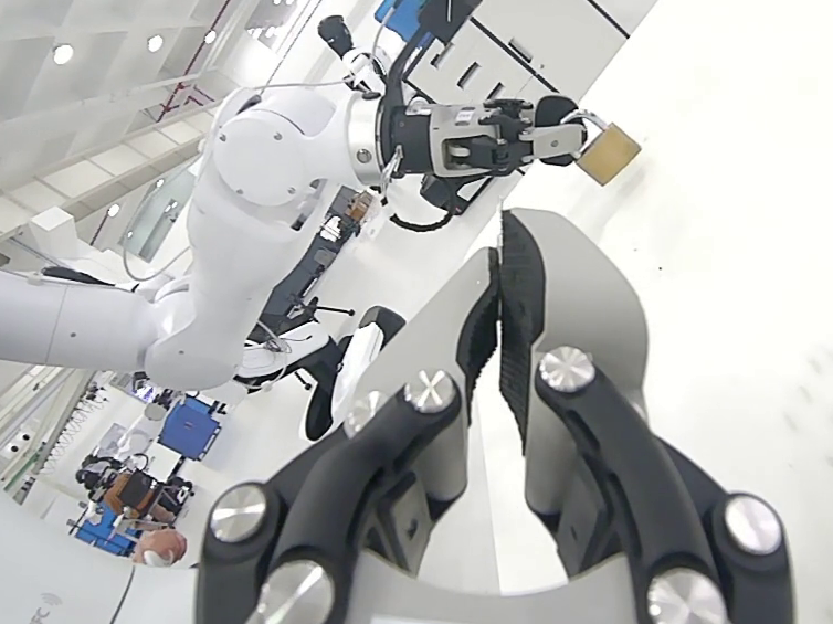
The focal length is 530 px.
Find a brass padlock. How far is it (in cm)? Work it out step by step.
Pixel: (613, 148)
Edge pixels: (576, 164), (613, 125)
Span in the image = sqrt((613 - 576)**2 + (164 - 125)**2) = 54 px
True span ~ 4.2 cm
Distance from the camera = focal length * true span / span in the image = 530 * 4.2 / 54 = 41.2 cm
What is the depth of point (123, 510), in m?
4.311
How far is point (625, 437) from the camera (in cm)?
7.5
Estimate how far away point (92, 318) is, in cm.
49.1
